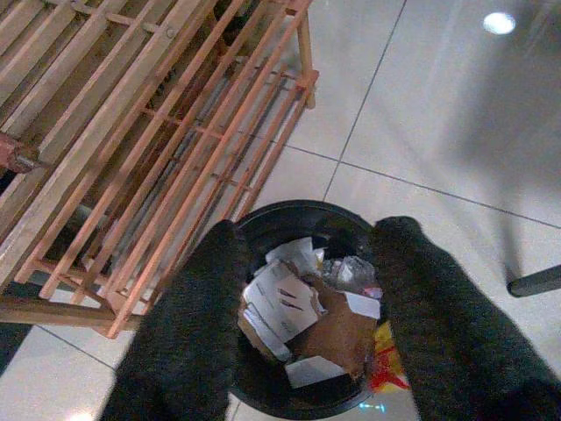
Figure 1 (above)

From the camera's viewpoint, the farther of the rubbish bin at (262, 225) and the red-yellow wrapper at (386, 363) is the rubbish bin.
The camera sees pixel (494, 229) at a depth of 658 mm.
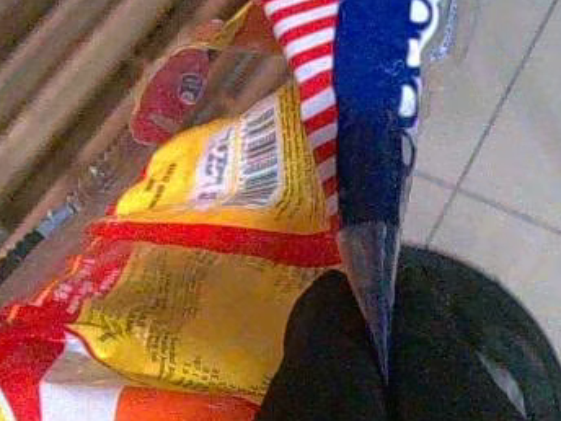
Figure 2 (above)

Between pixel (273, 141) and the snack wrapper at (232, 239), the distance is 23 mm.
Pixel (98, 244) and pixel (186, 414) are 66 mm apart.
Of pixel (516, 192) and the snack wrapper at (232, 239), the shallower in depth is the snack wrapper at (232, 239).
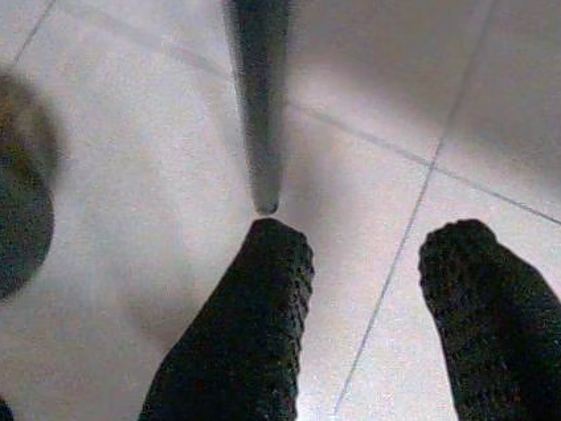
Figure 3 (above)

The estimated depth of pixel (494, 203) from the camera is 685 mm.
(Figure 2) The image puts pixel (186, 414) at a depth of 107 mm.
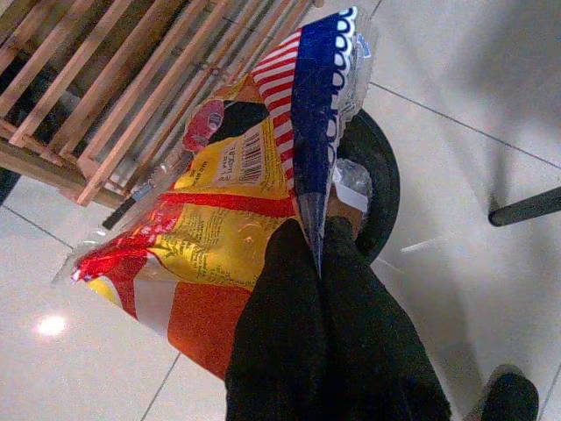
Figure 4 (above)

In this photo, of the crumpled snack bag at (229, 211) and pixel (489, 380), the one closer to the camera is the crumpled snack bag at (229, 211).
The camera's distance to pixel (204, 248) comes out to 133 mm.
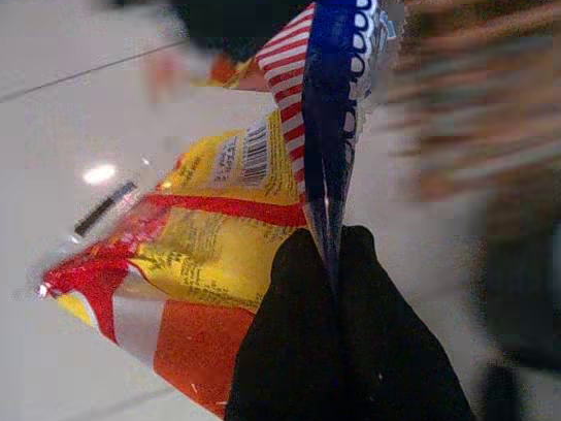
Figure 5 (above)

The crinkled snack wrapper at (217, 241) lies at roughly 138 mm from the camera.
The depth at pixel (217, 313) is 114 mm.
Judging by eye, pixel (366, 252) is 80 mm from the camera.
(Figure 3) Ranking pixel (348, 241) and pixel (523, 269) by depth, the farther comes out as pixel (348, 241).
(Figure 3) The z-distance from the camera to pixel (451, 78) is 723 mm.
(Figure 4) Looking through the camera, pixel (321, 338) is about 62 mm away.
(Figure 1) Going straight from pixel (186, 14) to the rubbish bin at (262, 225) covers 279 mm.
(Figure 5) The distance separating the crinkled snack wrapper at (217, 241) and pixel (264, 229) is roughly 18 mm.
